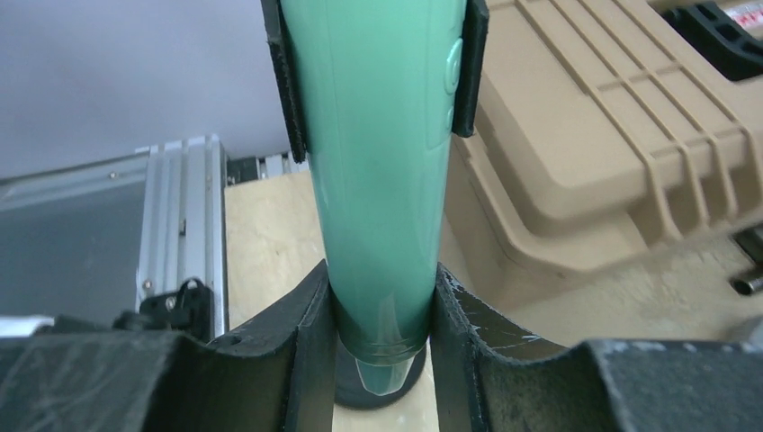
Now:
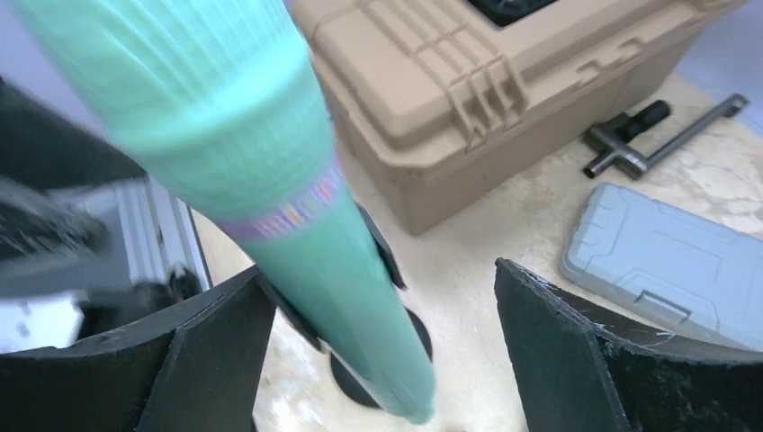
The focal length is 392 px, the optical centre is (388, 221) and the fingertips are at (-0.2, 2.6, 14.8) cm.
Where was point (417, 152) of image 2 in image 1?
[569, 246]
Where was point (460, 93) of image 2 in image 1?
[665, 171]
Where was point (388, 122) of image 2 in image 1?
[541, 192]
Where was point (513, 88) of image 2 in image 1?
[748, 179]
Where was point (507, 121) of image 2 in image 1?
[718, 225]
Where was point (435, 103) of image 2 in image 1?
[624, 178]
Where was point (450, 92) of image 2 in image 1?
[651, 166]
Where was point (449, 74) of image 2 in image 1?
[655, 141]
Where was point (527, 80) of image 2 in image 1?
out of view
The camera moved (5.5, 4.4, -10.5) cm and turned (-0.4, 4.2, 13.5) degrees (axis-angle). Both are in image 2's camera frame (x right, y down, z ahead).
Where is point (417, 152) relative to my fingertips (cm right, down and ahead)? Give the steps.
Same point in image 1: (569, 246)
Lens distortion: small
Without the rotation = (569, 246) rotated by (0.4, -4.2, -13.5) degrees = (536, 204)
Parallax in x = 536 − 417 = 119 px
Pixels from centre = 536 − 388 = 148 px
Depth = (focal length × move right − pixels from centre × move ahead) ÷ parallax = (392 × 5.5 − 148 × (-10.5)) ÷ 119 = (2156 − (-1554)) ÷ 119 = 3710 ÷ 119 = 31.2 cm
Right of the camera = (x − centre x) × depth ÷ focal length = (417 − 388) × 31.2 ÷ 392 = 2.3 cm
Down from the camera = (y − centre y) × depth ÷ focal length = (152 − 221) × 31.2 ÷ 392 = -5.5 cm
From the fingertips = (right, down, depth) − fingertips = (2.3, -5.5, 31.2) − (-0.2, 2.6, 14.8) = (2.5, -8.1, 16.4) cm
If I closed now, would that point be between the fingertips? no
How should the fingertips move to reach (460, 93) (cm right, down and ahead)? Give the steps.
Same point in image 1: (665, 171)
Lens distortion: small
Without the rotation = (665, 171) rotated by (0.4, -4.2, -13.5) degrees = (606, 113)
Parallax in x = 606 − 460 = 146 px
Pixels from centre = 606 − 388 = 218 px
Depth = (focal length × move right − pixels from centre × move ahead) ÷ parallax = (392 × 5.5 − 218 × (-10.5)) ÷ 146 = (2156 − (-2289)) ÷ 146 = 4445 ÷ 146 = 30.4 cm
Right of the camera = (x − centre x) × depth ÷ focal length = (460 − 388) × 30.4 ÷ 392 = 5.6 cm
Down from the camera = (y − centre y) × depth ÷ focal length = (93 − 221) × 30.4 ÷ 392 = -9.9 cm
From the fingertips = (right, down, depth) − fingertips = (5.6, -9.9, 30.4) − (-0.2, 2.6, 14.8) = (5.8, -12.5, 15.6) cm
If I closed now, would that point be between the fingertips? no
